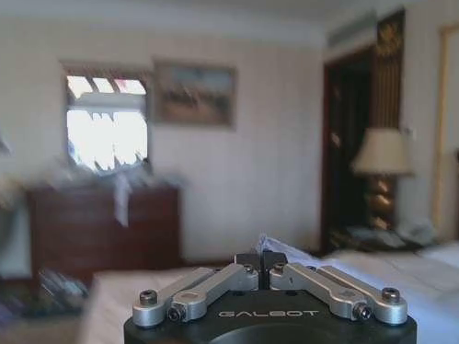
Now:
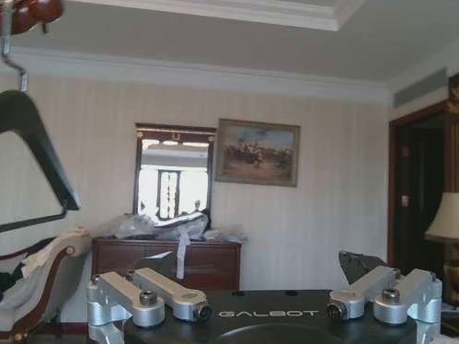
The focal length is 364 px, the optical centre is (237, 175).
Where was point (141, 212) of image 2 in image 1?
[73, 156]
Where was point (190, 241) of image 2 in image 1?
[133, 189]
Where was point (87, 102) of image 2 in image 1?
[2, 39]
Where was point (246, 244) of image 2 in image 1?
[188, 188]
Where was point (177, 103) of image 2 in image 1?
[106, 41]
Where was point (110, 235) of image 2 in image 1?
[46, 188]
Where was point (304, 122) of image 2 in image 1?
[240, 63]
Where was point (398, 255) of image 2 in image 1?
[329, 190]
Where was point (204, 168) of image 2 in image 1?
[138, 108]
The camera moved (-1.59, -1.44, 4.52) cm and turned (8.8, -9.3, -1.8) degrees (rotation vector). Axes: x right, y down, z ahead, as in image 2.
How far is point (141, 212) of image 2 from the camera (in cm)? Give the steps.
Same point in image 1: (73, 156)
Lens distortion: small
Without the rotation = (73, 156) rotated by (-8.8, 9.3, 1.8) degrees = (139, 208)
Parallax in y = 208 - 212 = -4 px, too small to triangulate
Estimated depth ≈ 332.0 cm
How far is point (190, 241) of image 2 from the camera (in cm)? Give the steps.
Same point in image 1: (133, 189)
Lens distortion: small
Without the rotation = (133, 189) rotated by (-8.8, 9.3, 1.8) degrees = (192, 242)
Parallax in x = 192 - 190 = 2 px, too small to triangulate
Estimated depth ≈ 293.9 cm
